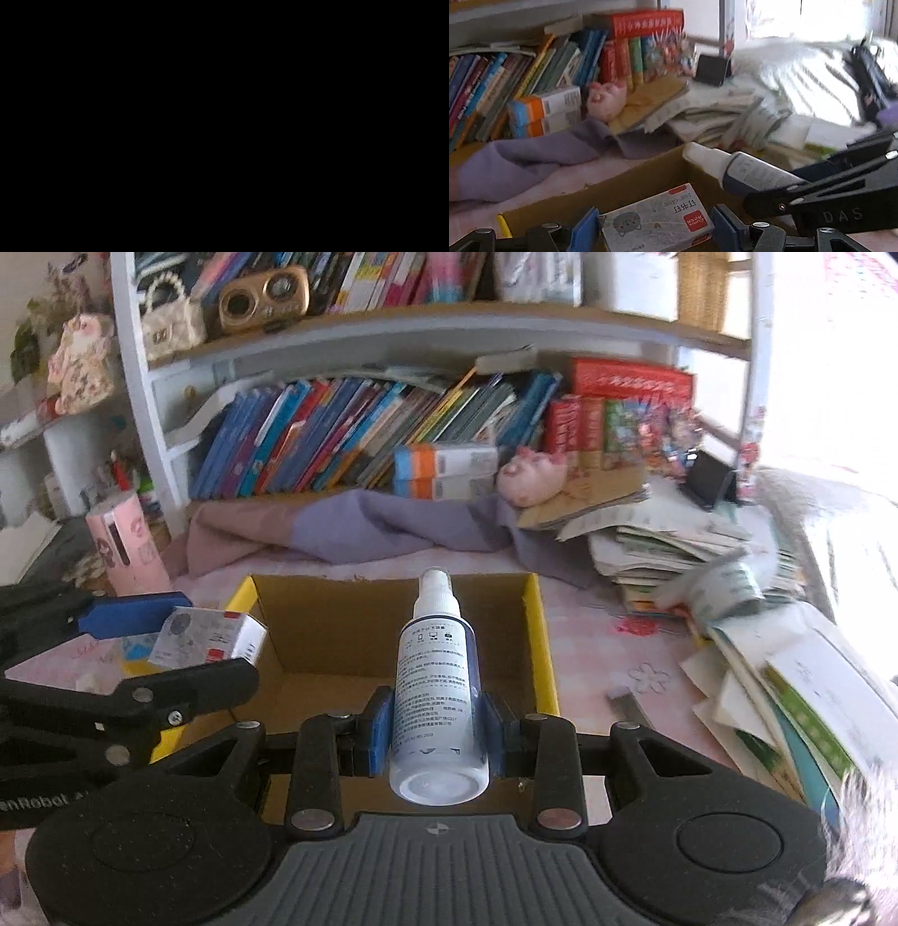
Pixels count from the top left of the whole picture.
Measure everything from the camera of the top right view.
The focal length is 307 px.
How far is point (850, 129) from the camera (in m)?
0.53
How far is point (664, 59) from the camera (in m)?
0.69
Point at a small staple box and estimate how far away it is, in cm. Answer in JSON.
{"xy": [655, 230], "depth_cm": 14.1}
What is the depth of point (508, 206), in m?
0.45
